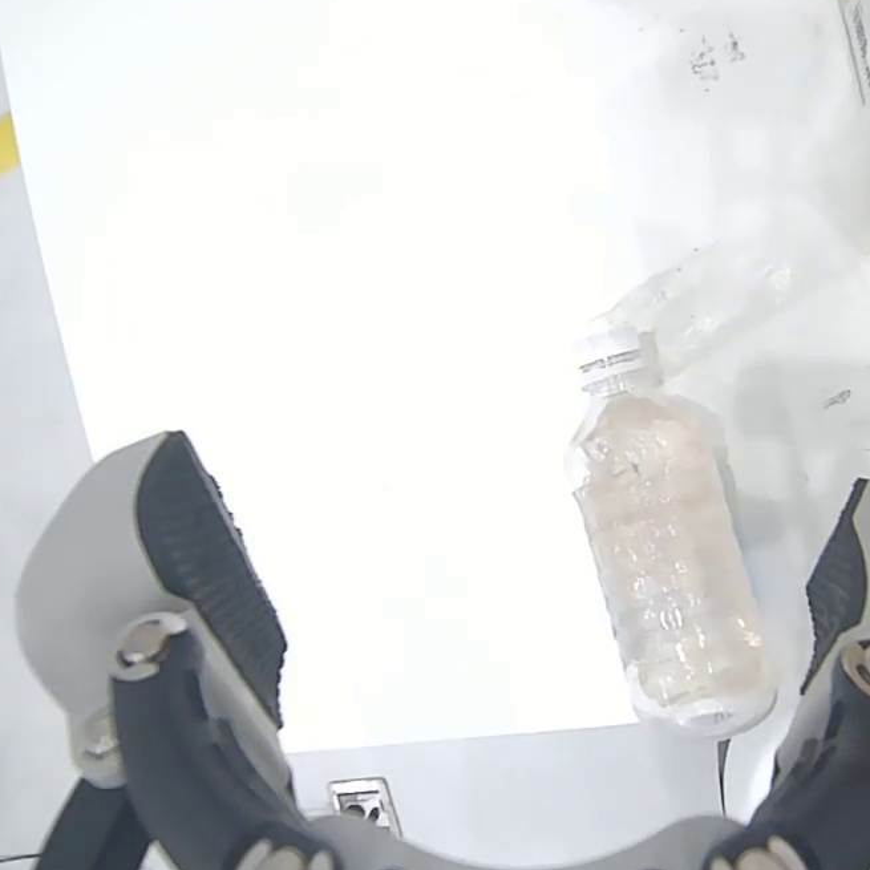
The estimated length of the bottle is 0.188 meters.
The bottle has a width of 0.064 meters.
